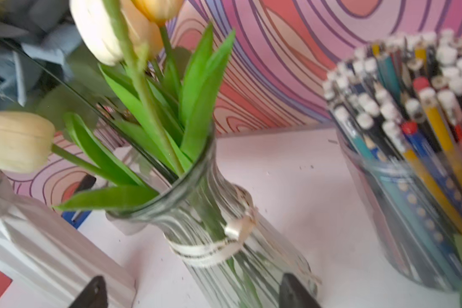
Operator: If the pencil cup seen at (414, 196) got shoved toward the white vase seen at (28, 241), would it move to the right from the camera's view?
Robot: No
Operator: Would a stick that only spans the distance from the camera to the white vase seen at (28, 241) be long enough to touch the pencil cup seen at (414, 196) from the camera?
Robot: Yes
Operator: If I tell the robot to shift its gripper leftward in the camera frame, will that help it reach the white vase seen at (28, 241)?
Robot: Yes
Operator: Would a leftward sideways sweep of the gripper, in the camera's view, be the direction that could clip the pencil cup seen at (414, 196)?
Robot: No
